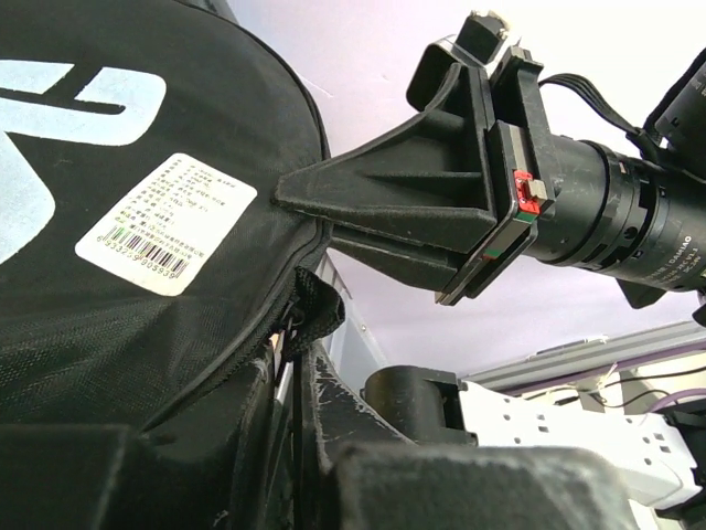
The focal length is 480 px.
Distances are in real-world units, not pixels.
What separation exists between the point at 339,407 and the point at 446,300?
145 mm

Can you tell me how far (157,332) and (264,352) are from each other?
32mm

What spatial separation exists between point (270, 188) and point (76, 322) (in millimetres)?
90

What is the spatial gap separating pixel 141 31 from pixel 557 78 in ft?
0.70

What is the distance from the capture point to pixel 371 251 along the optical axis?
0.19 meters

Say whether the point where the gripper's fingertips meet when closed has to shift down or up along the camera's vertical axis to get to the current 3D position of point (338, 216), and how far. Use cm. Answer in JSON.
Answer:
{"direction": "up", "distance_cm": 4.4}

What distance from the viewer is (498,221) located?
0.18 metres

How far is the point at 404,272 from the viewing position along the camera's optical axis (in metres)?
0.20

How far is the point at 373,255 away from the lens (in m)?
0.19

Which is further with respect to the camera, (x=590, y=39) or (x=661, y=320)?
(x=661, y=320)

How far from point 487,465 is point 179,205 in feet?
0.53

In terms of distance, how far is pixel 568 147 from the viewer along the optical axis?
0.688 feet

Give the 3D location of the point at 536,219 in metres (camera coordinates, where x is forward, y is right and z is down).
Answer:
(0.183, 0.068, -0.017)

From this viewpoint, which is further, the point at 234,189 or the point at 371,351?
the point at 371,351

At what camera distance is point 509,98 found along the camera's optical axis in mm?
219

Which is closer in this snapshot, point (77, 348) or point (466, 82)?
point (77, 348)

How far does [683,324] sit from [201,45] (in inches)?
26.40

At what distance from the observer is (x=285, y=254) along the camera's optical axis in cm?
16.7

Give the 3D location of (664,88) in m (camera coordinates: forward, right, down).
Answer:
(0.508, 0.319, -0.181)

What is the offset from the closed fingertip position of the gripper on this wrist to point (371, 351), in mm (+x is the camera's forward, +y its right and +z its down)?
(552, 44, 101)

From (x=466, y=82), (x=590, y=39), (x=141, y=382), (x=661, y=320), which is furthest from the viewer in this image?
(x=661, y=320)

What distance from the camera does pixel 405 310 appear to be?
0.69 metres

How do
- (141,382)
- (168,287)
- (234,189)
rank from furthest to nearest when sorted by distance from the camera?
1. (234,189)
2. (168,287)
3. (141,382)

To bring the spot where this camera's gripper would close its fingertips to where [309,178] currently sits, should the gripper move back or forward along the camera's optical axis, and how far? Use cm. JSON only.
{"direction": "forward", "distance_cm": 3.5}

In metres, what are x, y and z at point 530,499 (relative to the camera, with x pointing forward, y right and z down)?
(0.032, 0.012, 0.015)

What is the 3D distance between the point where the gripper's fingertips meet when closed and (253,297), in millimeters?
22

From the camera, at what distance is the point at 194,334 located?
135mm
